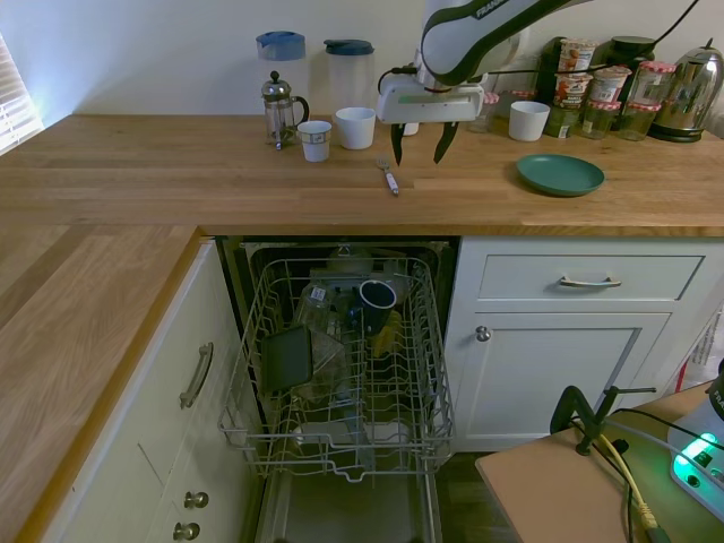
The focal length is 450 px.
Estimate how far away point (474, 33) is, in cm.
57.4
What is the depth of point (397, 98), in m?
0.782
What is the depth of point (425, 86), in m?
0.780
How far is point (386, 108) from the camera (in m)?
0.789
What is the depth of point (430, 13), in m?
0.695
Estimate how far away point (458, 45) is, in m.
0.591
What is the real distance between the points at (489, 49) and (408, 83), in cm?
20.5
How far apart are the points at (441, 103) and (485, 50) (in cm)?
22.7
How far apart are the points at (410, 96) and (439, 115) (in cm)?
7.4
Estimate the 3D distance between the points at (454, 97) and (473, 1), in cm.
25.0
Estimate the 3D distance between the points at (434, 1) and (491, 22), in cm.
16.9
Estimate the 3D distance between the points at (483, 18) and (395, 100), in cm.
24.2
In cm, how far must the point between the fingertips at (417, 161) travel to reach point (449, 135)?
8.1
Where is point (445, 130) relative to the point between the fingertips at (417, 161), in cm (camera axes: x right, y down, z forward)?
4.7, -4.8, -4.6
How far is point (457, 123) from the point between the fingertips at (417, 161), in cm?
10.6
